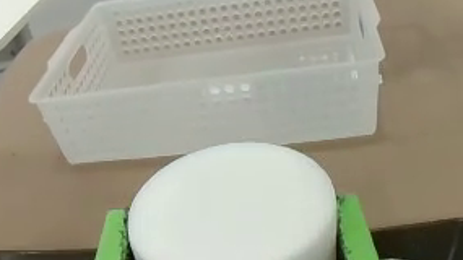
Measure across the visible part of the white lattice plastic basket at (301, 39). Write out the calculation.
True size ≈ 29.1 cm
Opposite edges: (36, 86), (382, 48)
Size in pixels = √((382 - 36)² + (86 - 48)²) = 348 px
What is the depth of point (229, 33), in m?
0.637
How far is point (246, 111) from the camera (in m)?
0.452
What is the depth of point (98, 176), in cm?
48.0
